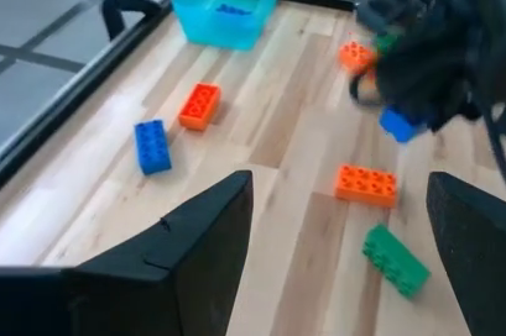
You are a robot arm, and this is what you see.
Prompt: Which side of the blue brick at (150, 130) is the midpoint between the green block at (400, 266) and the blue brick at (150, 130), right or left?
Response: Right

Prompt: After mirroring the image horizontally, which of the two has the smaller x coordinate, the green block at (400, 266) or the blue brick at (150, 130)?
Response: The green block

